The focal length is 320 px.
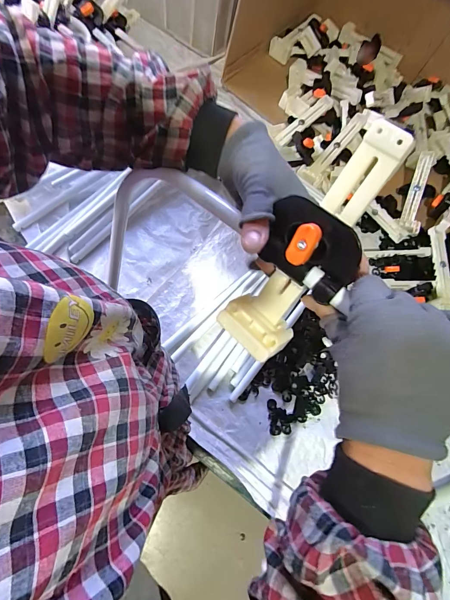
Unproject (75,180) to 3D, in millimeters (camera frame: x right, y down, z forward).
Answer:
(-318, -256, 693)

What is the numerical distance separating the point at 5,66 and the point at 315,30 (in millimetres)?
1051

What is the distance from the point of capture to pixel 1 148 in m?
0.24

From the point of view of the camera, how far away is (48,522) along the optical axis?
0.14m

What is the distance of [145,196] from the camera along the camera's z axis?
0.71 meters

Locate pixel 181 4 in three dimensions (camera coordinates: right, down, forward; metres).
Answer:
(-0.122, -0.826, 0.909)

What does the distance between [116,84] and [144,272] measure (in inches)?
17.13

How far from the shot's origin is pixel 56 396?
0.581 ft

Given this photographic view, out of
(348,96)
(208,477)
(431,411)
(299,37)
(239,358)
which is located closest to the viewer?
(431,411)

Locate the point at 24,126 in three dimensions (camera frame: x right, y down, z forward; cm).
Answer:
(-15.5, -13.4, 25.2)

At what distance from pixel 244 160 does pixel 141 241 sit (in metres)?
0.48

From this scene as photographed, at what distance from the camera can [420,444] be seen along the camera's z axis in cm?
18.5

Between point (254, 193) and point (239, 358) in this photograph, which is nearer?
point (254, 193)

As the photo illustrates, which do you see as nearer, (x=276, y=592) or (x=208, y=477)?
(x=276, y=592)

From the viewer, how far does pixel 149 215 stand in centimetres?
71.6

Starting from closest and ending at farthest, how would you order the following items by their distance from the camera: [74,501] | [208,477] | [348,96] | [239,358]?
1. [74,501]
2. [239,358]
3. [348,96]
4. [208,477]

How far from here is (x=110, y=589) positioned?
0.16 metres

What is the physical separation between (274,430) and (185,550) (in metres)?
0.83

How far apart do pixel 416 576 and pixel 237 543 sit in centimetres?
118.3

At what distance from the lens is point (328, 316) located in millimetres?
248

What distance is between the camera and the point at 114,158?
0.31 meters

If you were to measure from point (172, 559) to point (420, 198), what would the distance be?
4.398 ft

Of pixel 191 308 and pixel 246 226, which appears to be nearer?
pixel 246 226
